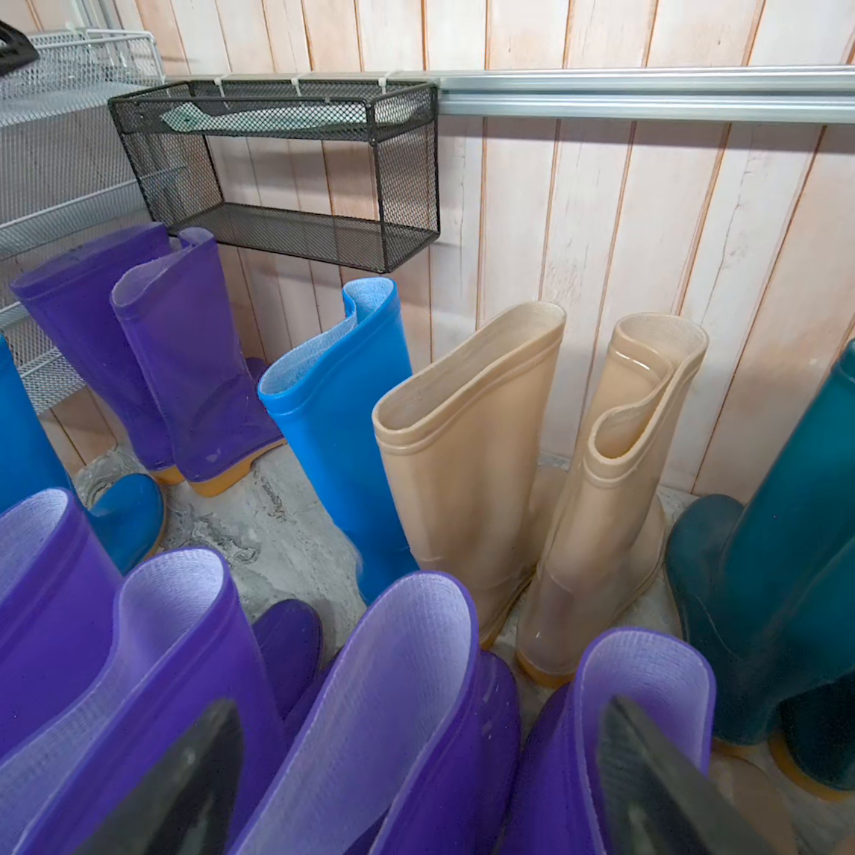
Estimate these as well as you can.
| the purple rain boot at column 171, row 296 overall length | 259 millimeters |
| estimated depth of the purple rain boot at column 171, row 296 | 487 millimeters |
